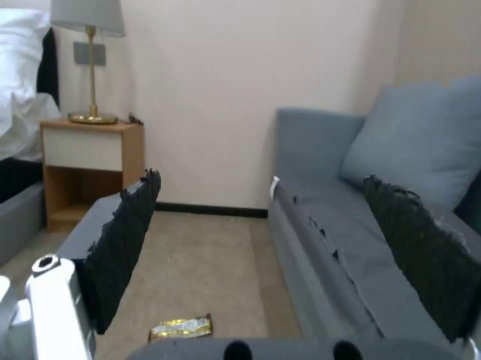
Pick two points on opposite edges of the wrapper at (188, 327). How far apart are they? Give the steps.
Physical size ~ 21.4 cm
Edge pixels: (148, 334), (212, 324)
Size in pixels = sqrt((212 - 148)**2 + (334 - 324)**2) = 65 px
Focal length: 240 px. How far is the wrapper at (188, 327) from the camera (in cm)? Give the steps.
Depth = focal length * physical size / size in pixels = 240 * 21.4 / 65 = 79.0 cm
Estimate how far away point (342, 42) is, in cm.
151.5
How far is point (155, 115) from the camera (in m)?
1.533
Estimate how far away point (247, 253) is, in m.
1.298
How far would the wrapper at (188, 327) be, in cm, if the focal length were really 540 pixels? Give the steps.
Depth = focal length * physical size / size in pixels = 540 * 21.4 / 65 = 177.8 cm
